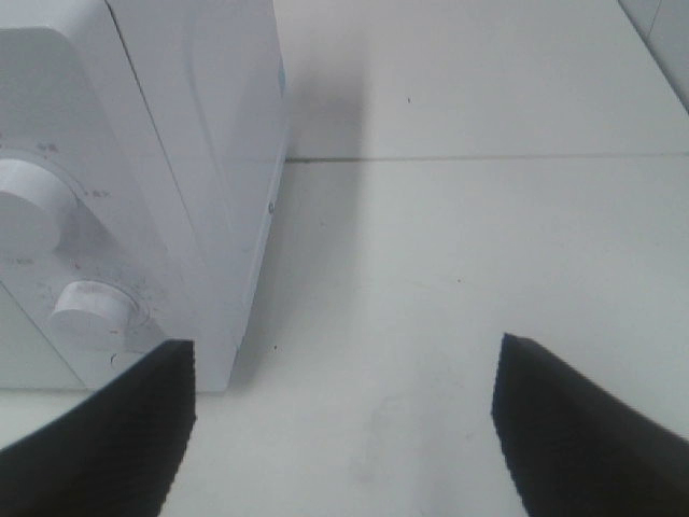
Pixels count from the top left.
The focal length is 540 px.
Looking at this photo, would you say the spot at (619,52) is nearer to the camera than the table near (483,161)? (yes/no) No.
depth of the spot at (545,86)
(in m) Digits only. 0.59
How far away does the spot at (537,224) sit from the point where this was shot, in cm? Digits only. 45
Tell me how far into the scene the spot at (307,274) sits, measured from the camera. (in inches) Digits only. 17
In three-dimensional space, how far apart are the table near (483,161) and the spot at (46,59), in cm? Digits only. 40
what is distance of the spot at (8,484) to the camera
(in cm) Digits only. 7
